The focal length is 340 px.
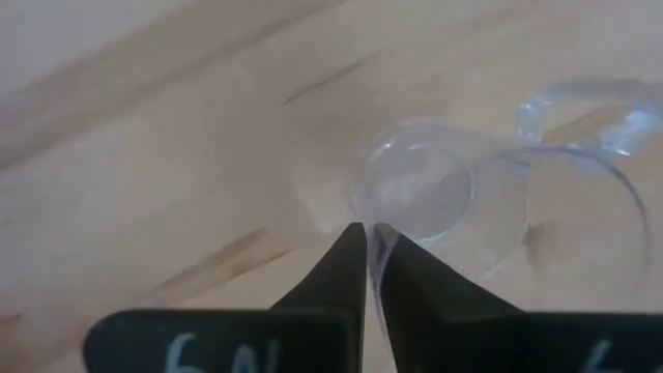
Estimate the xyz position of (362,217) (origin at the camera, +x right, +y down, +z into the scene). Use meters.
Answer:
(0.017, 0.016, 0.175)

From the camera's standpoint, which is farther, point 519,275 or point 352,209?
point 519,275

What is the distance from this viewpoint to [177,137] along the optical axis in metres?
0.154

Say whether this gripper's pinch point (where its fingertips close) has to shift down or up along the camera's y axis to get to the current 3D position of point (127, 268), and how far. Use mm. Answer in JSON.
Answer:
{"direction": "down", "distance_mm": 23}

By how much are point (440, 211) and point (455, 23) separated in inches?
3.61

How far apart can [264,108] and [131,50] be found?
0.197 ft

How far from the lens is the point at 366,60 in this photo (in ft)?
0.502

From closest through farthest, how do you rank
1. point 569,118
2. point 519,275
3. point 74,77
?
point 74,77 < point 569,118 < point 519,275

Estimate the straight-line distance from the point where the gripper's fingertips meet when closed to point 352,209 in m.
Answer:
0.065

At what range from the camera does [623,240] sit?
19.4 centimetres

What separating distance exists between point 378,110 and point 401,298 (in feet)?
0.347

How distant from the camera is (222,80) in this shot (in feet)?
0.490

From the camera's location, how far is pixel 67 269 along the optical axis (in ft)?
0.548

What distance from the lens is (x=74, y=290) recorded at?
0.171m

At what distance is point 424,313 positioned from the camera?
62 mm

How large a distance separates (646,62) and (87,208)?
281 millimetres

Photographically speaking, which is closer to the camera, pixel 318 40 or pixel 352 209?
pixel 318 40

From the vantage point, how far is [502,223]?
0.184 metres

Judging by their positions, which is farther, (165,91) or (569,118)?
(569,118)

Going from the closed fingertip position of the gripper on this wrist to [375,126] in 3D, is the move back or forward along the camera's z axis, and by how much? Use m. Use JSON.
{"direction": "forward", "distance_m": 0.053}

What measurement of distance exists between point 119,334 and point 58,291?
0.601 feet

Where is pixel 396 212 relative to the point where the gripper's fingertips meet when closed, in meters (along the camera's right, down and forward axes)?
(0.024, -0.005, 0.068)

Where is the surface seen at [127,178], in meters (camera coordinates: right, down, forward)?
(-0.095, -0.004, 0.157)

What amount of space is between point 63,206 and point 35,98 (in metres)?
0.049

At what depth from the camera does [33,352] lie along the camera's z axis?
0.585ft

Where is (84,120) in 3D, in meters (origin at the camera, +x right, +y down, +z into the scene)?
(-0.109, -0.029, 0.148)

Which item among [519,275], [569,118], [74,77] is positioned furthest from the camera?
[519,275]
